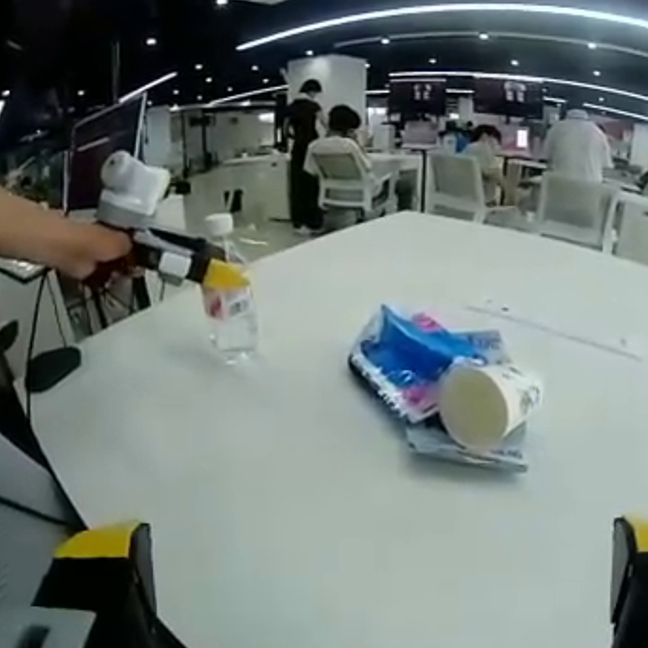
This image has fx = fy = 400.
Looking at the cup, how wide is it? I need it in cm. 8.2 cm wide.
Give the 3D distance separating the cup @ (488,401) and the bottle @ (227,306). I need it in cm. Approximately 29.6 cm.
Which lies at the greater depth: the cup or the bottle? I think the bottle.
